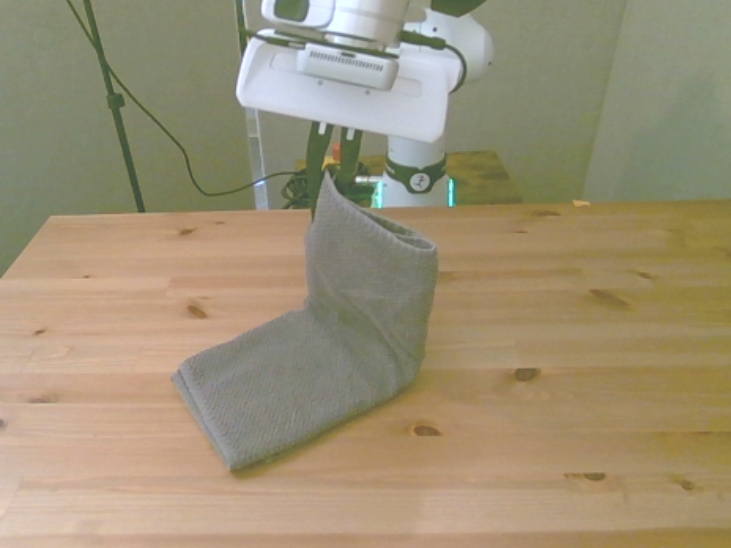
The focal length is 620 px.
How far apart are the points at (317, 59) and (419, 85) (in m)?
0.097
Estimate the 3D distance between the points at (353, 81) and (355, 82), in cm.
0.2
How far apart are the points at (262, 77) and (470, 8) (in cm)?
22.6
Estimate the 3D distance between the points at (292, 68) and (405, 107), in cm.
11.1
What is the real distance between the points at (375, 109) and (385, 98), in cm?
1.3
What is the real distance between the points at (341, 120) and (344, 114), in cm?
0.7
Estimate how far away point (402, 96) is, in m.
0.574
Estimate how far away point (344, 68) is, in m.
0.573
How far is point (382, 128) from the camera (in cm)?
58.3
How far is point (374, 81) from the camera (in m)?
0.574
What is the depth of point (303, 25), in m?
0.547
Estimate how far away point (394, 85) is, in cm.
57.4
